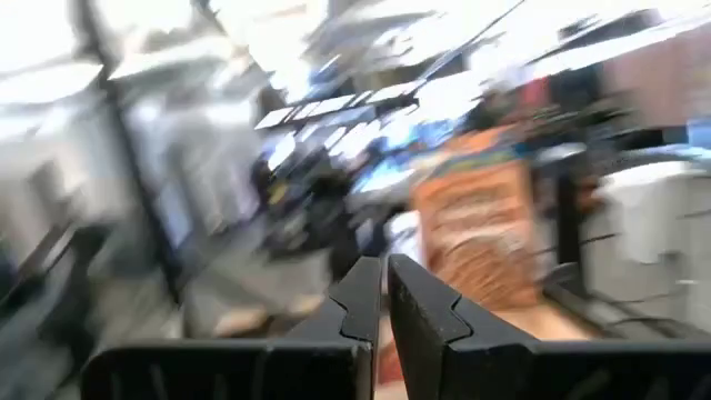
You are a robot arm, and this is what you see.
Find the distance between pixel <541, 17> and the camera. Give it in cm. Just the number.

471.1

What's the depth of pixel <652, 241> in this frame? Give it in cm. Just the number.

242.3

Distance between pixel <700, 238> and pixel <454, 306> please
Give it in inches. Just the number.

144.3

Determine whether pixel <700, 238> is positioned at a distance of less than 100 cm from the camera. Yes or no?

no

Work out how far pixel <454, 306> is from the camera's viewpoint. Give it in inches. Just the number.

2.8

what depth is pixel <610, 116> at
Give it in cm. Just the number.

445.2

